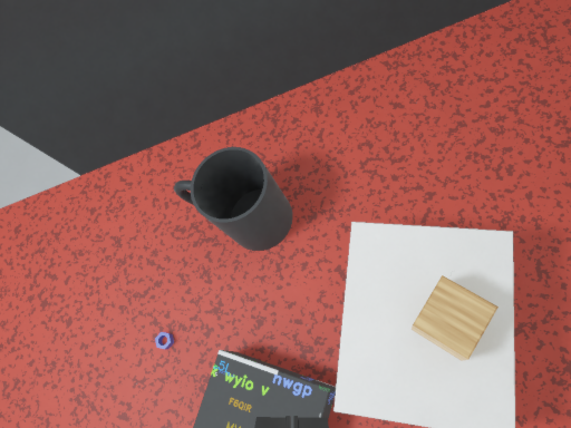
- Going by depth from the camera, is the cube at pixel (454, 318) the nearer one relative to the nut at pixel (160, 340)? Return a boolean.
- true
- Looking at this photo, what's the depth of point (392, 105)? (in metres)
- 0.512 m
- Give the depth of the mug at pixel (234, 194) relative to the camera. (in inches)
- 19.7 in
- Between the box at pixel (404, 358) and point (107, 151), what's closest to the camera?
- the box at pixel (404, 358)
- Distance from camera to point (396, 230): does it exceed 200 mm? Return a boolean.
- true
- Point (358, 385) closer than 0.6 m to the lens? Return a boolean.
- true
